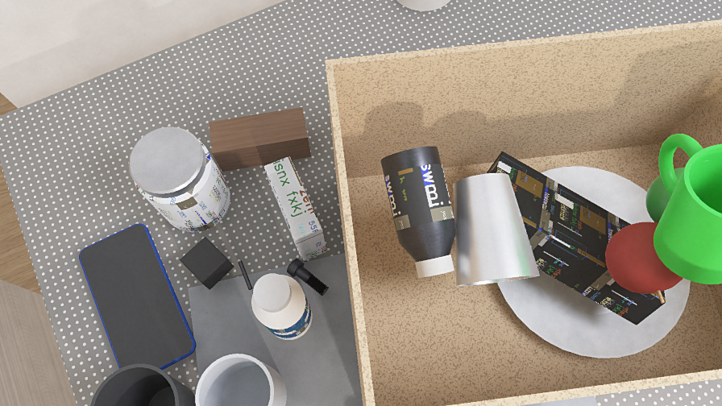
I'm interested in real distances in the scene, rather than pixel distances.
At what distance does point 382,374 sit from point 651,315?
277 mm

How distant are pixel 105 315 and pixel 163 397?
10.4 cm

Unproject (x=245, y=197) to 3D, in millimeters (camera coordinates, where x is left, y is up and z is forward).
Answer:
(129, 6, 617)

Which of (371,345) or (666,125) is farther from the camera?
(666,125)

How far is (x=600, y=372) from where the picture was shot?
1.792ft

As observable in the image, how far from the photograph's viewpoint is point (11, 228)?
4.616 feet

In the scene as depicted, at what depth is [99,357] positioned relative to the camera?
1.820ft

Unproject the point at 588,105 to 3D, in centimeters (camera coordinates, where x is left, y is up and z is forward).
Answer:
(-21.8, 9.4, 52.8)

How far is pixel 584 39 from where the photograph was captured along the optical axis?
42.8 centimetres

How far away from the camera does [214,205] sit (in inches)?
22.35

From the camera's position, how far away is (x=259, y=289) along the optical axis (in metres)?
0.451

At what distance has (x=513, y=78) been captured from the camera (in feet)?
1.533

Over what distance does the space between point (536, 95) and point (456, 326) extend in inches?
9.45

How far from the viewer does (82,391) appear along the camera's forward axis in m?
0.543

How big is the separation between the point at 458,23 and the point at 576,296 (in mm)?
366

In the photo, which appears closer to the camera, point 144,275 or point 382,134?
point 382,134

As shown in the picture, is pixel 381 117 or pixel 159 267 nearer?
pixel 381 117
